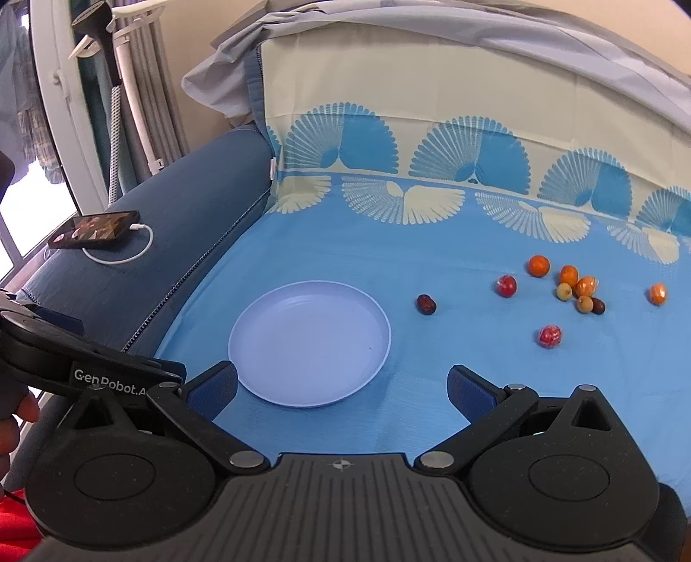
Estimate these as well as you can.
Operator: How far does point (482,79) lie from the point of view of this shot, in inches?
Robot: 20.3
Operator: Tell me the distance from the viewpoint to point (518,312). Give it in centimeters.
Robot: 40.2
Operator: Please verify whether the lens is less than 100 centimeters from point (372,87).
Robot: Yep.
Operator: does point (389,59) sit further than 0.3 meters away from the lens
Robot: Yep.
